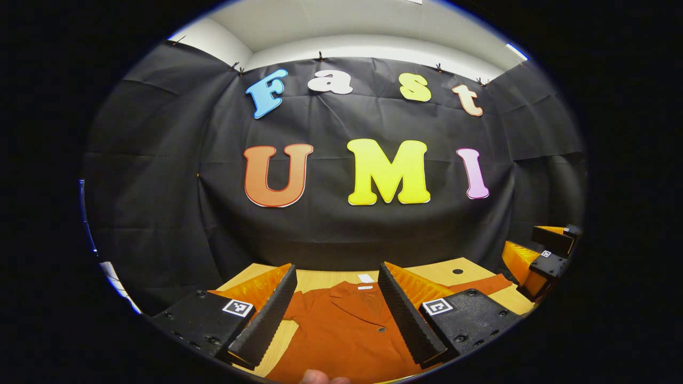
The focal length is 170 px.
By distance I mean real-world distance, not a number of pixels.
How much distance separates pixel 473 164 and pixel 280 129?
90.6 centimetres

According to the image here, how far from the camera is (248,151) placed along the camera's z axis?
2.116ft

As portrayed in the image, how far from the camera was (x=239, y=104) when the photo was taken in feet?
2.12

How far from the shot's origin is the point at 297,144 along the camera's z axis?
650 millimetres

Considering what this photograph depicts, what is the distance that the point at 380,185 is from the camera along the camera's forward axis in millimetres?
632

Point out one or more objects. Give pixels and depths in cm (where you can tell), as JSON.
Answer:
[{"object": "garment", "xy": [347, 330]}, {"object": "table", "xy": [453, 269], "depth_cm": 58.8}, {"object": "wooden desk", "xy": [320, 278], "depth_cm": 62.3}]

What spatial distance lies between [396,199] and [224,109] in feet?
3.15

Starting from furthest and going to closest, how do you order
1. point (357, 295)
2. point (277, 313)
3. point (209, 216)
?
point (209, 216) → point (357, 295) → point (277, 313)

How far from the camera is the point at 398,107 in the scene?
0.65m

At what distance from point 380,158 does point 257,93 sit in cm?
71.9

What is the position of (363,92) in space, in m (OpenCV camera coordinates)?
(0.109, -0.545, 0.658)

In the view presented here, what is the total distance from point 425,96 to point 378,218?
740 mm

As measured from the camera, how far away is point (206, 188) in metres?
0.60

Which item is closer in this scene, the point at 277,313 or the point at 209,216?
the point at 277,313

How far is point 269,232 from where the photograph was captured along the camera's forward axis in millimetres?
650

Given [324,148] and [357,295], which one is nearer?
[357,295]

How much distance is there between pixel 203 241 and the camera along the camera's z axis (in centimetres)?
58.0

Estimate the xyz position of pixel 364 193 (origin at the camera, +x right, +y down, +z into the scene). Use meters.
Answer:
(0.091, -0.008, 0.633)
